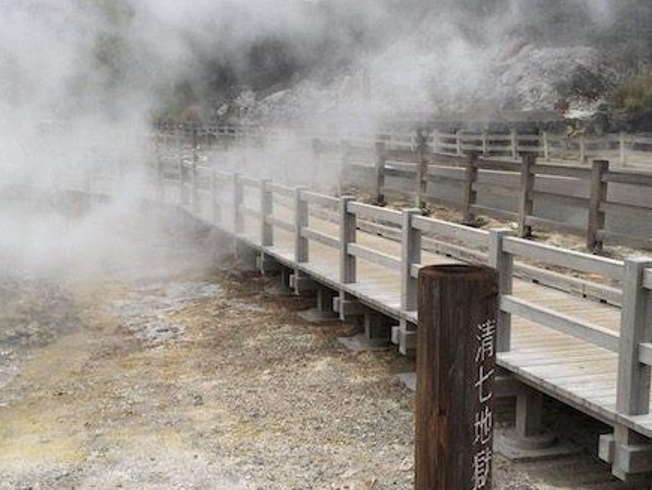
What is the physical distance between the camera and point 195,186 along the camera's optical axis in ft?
46.9

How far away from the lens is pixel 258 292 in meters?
11.5

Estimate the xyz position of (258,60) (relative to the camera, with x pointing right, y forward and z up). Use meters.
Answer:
(-2.69, 40.28, 7.35)

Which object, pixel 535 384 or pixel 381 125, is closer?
pixel 535 384

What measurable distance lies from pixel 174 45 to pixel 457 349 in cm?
3327

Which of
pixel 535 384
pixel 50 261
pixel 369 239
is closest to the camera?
pixel 535 384

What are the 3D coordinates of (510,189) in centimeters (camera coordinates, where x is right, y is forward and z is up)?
(212, 1141, 63)

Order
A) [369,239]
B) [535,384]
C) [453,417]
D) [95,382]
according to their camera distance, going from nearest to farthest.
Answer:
[453,417]
[535,384]
[95,382]
[369,239]

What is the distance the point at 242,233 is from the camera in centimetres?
1191

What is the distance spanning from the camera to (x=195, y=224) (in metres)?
15.2

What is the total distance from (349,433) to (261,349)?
254 centimetres

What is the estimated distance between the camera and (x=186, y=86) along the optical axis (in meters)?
36.6

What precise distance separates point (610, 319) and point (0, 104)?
15.8m

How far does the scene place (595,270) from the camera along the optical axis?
522 centimetres

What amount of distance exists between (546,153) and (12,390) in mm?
17376

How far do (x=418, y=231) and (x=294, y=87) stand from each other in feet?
108

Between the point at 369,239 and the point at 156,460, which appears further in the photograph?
the point at 369,239

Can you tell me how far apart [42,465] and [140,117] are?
75.1 ft

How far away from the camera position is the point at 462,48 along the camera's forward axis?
36.2 m

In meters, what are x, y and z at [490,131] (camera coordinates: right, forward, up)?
(4.62, 27.99, 3.18)

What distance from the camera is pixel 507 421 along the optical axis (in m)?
6.50

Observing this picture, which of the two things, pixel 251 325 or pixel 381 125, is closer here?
pixel 251 325

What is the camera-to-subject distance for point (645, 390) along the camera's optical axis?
4663mm
